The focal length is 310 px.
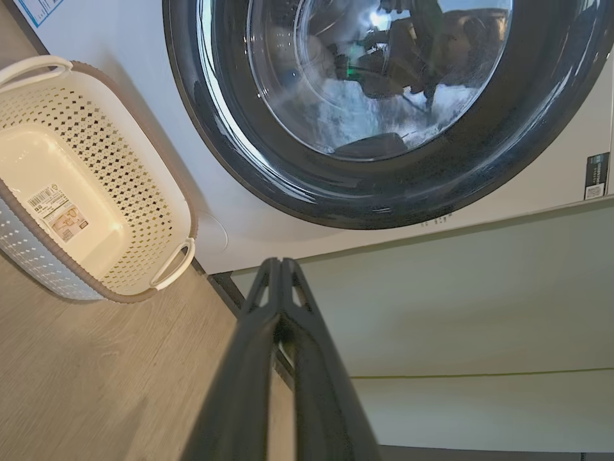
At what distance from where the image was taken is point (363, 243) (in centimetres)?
54.2

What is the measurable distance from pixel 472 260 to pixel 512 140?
210mm

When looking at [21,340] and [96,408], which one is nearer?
[21,340]

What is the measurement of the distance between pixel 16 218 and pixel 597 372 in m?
0.962

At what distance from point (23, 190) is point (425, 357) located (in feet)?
2.620

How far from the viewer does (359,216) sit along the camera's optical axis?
46.0 centimetres

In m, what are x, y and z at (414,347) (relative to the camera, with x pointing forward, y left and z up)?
(0.697, -0.229, -0.252)

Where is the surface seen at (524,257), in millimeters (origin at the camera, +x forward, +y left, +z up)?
(499, -331, -41)

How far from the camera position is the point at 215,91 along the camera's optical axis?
1.368 feet

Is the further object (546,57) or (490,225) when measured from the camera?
(490,225)

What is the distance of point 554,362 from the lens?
633 millimetres

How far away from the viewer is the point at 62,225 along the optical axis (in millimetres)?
436

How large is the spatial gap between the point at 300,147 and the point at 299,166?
0.027 meters

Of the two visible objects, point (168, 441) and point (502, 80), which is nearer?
point (502, 80)

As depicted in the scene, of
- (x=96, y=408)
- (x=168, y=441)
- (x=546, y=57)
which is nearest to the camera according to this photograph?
(x=546, y=57)

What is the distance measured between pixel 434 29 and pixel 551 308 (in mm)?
485

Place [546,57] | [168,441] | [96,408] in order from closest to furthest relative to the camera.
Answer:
[546,57] < [96,408] < [168,441]

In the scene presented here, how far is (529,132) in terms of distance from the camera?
365mm

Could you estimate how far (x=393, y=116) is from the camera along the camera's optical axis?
16.53 inches

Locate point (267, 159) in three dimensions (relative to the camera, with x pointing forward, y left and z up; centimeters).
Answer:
(44.8, 5.8, 10.3)

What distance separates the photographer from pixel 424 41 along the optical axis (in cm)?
37.0

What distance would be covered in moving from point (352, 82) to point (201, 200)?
1.061 ft

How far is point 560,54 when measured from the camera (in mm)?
326
